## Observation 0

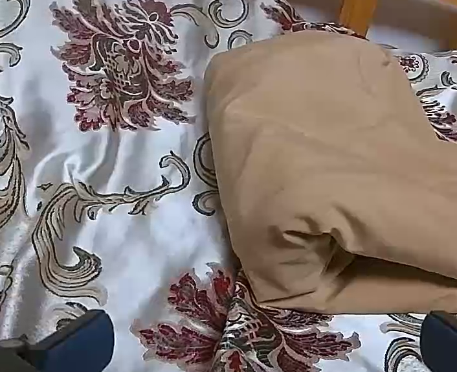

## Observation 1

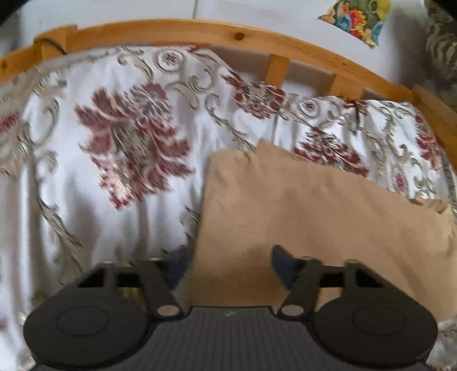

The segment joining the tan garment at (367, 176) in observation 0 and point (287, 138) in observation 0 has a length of 2.3 inches.
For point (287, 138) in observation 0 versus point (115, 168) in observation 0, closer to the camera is point (287, 138) in observation 0.
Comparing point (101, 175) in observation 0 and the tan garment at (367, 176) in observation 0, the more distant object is point (101, 175) in observation 0.
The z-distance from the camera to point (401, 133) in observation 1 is 15.7 inches.
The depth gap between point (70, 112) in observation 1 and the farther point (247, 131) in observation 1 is 7.0 inches.
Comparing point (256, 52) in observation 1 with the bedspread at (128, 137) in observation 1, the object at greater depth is point (256, 52) in observation 1.
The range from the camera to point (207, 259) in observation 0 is 12.8 inches.
